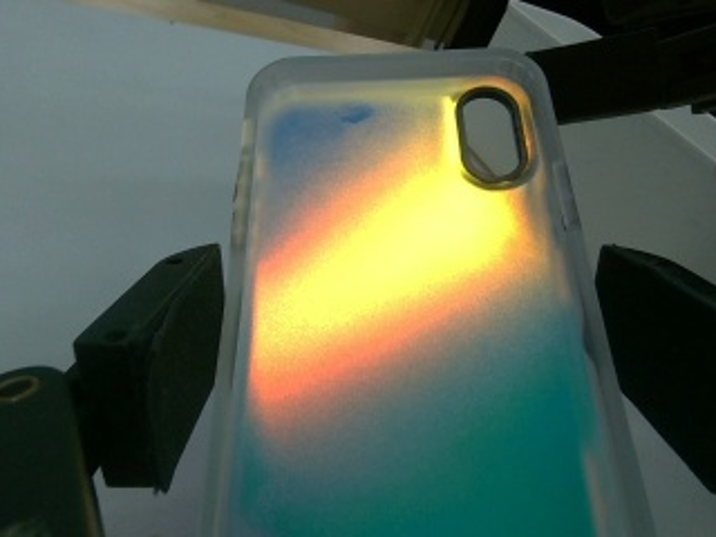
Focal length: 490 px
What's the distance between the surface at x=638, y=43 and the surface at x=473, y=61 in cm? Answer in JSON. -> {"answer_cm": 7.5}
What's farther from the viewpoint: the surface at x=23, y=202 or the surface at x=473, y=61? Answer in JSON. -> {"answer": "surface at x=23, y=202"}
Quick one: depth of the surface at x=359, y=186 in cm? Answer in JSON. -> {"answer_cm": 9.3}
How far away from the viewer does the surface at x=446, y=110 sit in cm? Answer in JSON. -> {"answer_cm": 9.9}
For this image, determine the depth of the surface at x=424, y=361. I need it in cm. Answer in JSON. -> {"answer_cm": 7.8}
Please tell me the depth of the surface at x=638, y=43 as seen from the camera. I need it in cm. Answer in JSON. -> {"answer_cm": 14.3}
